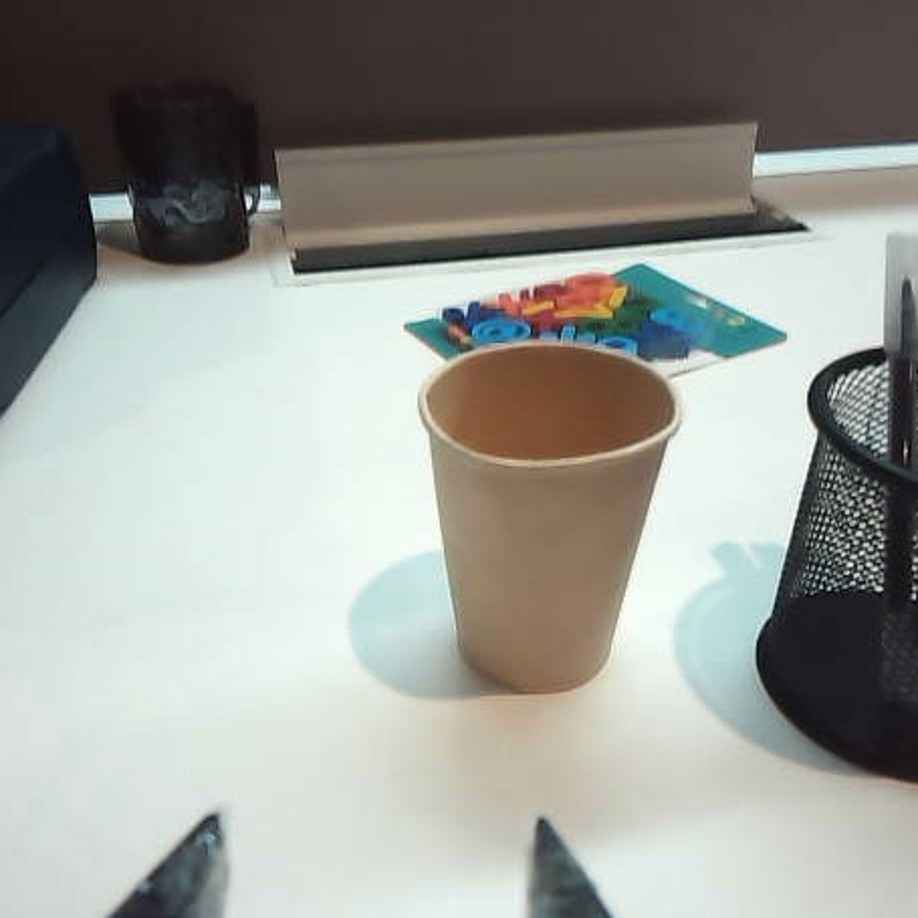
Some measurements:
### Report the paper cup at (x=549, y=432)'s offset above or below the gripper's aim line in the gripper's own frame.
down by 5.2 centimetres

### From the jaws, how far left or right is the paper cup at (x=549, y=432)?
right by 3.5 centimetres

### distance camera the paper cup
~30.3 centimetres

